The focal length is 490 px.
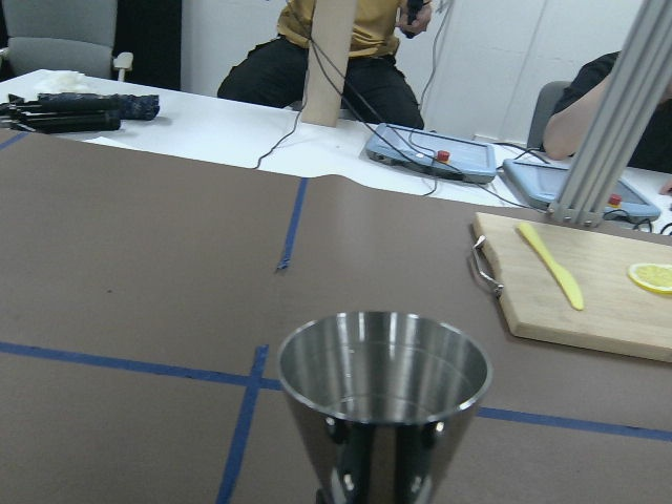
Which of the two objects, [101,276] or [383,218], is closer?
[101,276]

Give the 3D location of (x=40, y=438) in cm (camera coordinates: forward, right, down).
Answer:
(30.5, -18.6, 11.5)

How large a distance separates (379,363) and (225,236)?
1.407 feet

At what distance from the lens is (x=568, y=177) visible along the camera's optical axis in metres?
0.684

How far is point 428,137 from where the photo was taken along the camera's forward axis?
1.215m

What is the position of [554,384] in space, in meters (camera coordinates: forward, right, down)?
(0.419, 0.188, 0.112)

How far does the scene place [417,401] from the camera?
0.433 feet

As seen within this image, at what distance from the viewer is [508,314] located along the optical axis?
482mm

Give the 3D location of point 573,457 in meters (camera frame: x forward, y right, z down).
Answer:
(0.357, 0.174, 0.149)

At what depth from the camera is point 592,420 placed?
39.1cm

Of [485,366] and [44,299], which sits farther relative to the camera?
[44,299]

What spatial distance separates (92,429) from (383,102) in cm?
130.2

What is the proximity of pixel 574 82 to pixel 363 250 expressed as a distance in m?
1.154

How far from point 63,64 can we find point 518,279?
7.374ft

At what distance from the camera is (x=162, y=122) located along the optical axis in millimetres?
1108

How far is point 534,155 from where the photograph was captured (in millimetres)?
1291

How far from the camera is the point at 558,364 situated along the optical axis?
17.45 inches

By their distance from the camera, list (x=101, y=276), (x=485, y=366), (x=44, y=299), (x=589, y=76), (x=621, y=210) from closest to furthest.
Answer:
(x=485, y=366)
(x=44, y=299)
(x=101, y=276)
(x=621, y=210)
(x=589, y=76)

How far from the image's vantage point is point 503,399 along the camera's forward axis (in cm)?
39.6

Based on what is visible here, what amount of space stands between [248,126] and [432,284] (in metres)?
0.802

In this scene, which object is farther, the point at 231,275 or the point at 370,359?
the point at 231,275

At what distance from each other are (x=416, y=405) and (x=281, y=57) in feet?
4.955

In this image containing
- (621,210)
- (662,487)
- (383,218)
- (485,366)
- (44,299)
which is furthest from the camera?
(621,210)
